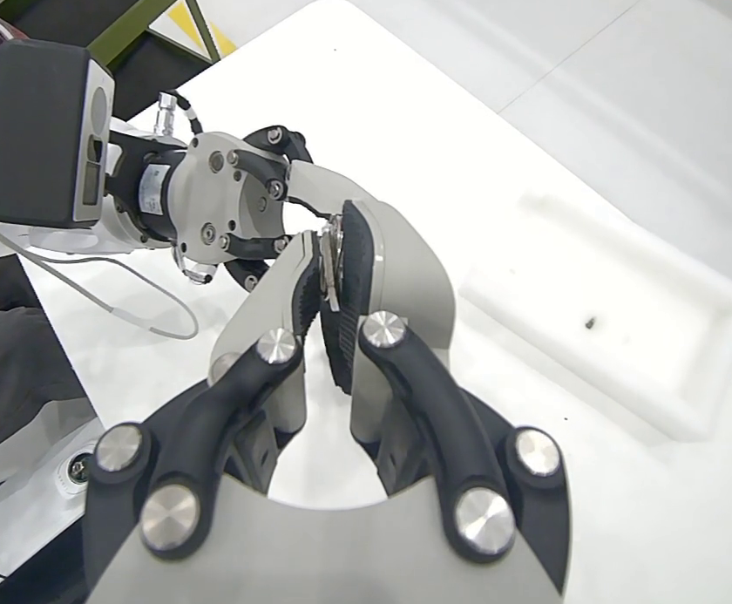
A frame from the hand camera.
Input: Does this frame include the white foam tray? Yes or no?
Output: Yes
